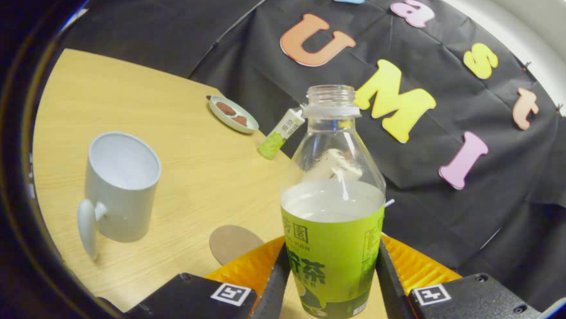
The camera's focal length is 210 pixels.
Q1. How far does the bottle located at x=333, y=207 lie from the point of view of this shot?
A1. 0.098m

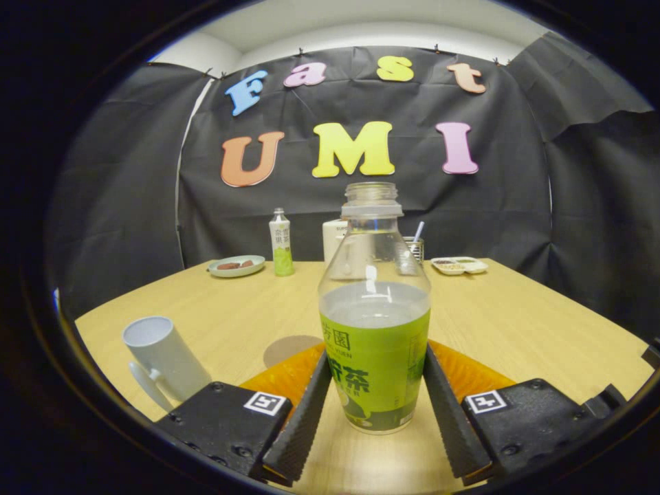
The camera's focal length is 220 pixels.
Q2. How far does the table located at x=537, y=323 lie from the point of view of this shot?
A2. 0.200m

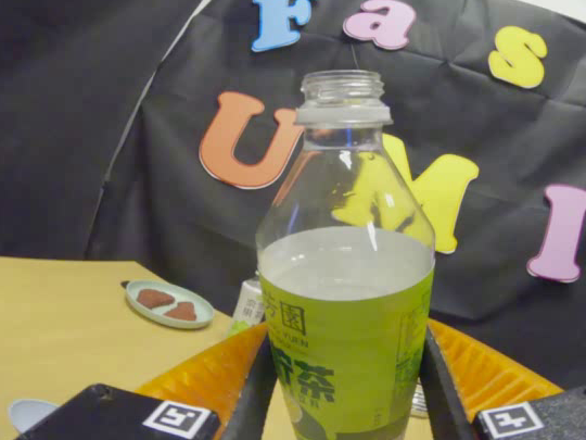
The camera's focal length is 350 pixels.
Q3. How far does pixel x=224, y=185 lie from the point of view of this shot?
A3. 0.965m

